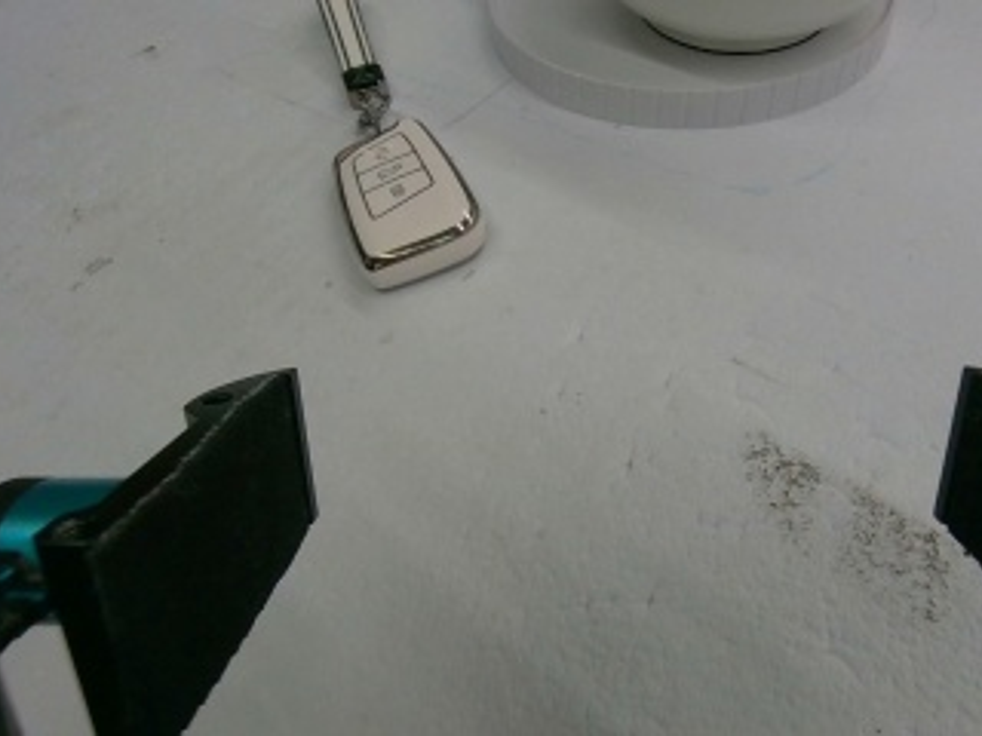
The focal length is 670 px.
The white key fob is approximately 0.04 metres in width.
